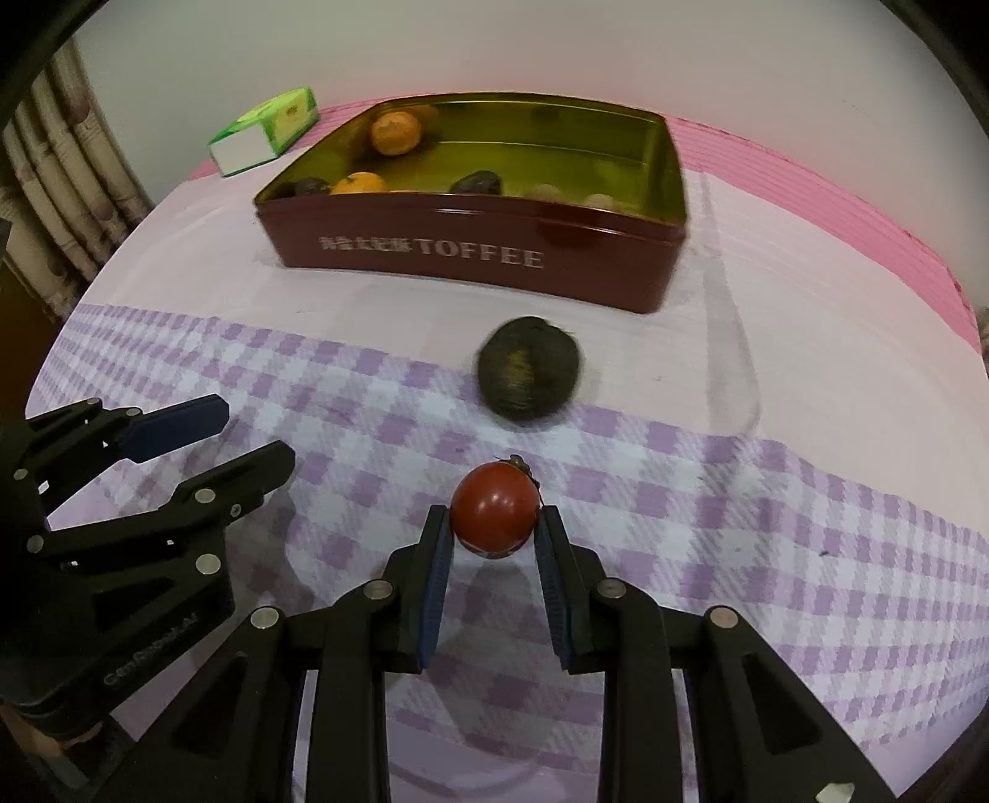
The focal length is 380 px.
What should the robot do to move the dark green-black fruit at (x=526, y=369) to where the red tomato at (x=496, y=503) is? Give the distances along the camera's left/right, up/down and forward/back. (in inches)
0.4 inches left, 1.6 inches down and 0.8 inches back

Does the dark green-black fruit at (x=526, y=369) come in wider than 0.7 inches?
yes

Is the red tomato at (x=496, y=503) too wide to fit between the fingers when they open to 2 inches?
no

